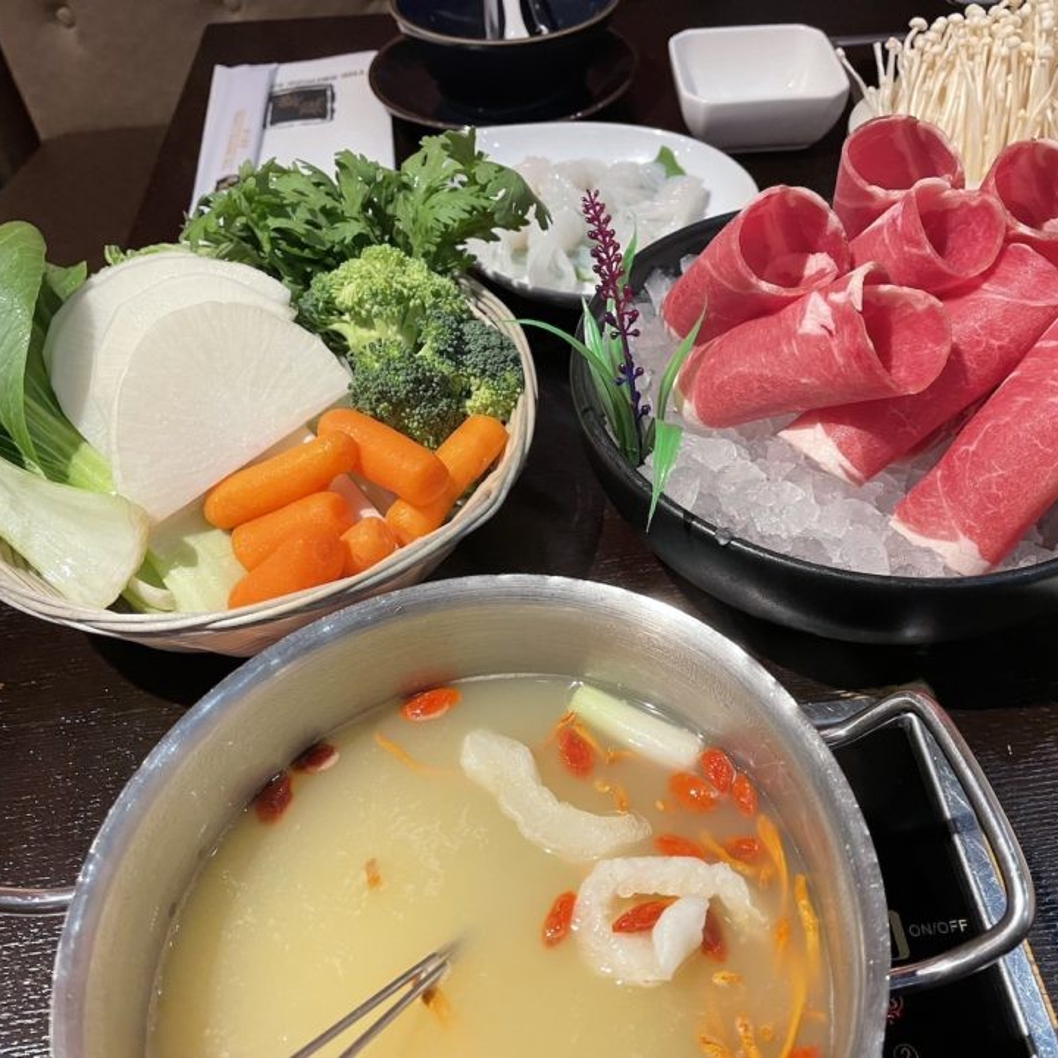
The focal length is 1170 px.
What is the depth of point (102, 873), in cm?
34.9
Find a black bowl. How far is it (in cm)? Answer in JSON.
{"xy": [819, 582], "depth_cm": 43.4}
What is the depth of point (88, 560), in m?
0.482
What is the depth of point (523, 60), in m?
0.779
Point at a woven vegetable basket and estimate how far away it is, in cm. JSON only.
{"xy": [263, 614], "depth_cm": 44.4}
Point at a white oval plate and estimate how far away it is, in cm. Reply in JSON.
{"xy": [610, 149], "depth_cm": 78.6}
